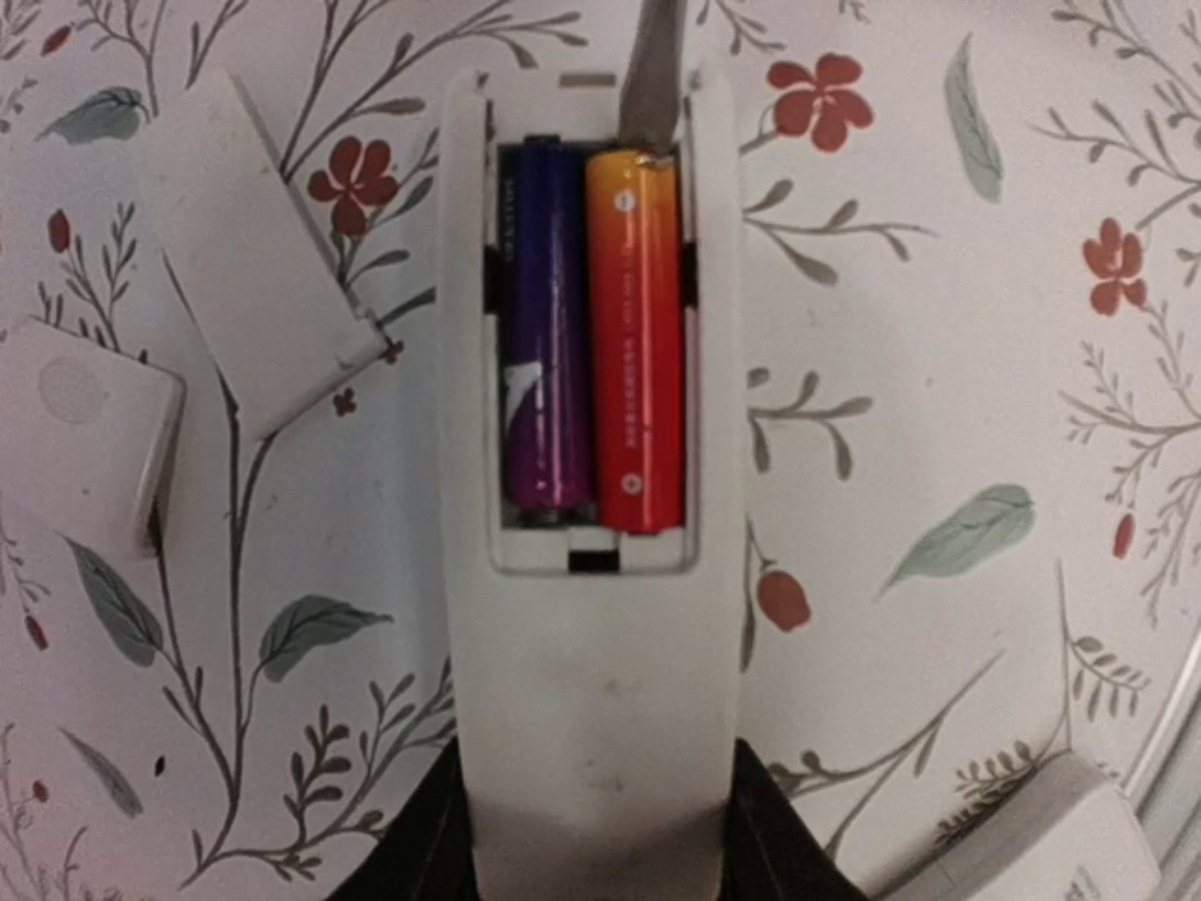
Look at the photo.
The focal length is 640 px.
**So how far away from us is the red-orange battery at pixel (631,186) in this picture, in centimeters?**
6.9 centimeters

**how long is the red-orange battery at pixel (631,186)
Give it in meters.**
0.044 meters

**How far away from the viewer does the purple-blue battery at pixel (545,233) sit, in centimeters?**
7.1 centimeters

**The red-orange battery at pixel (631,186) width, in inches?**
0.4 inches

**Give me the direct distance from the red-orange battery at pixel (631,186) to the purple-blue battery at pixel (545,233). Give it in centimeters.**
1.1 centimeters

